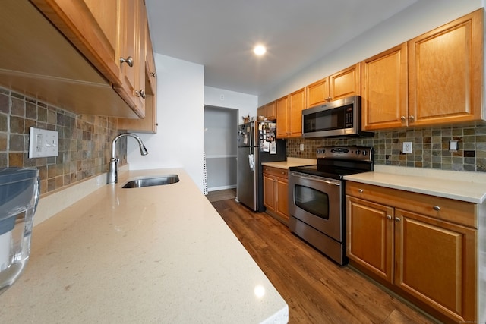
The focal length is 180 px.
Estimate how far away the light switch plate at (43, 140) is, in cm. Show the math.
Edge pixels: (31, 126), (31, 158)
Real span ≈ 12.0 cm
Span in pixels = 158 - 126 = 32 px
Depth = focal length · real span / span in pixels = 180 · 12.0 / 32 = 67.5 cm
